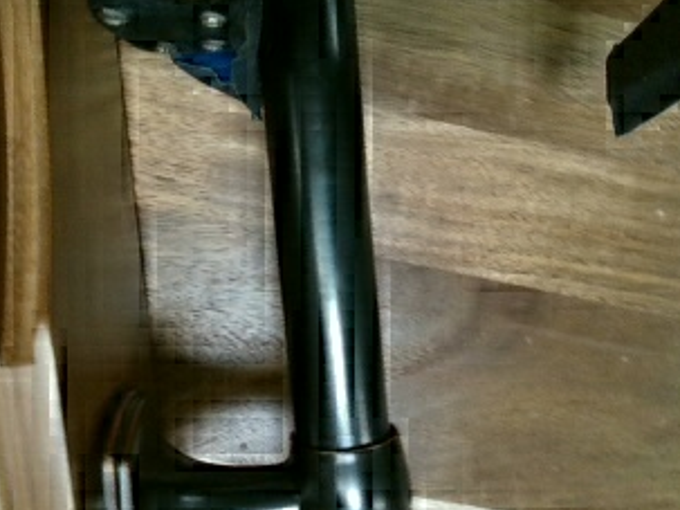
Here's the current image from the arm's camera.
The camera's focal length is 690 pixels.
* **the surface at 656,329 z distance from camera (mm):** 232
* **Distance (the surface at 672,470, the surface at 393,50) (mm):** 165
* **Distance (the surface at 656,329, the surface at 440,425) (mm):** 77
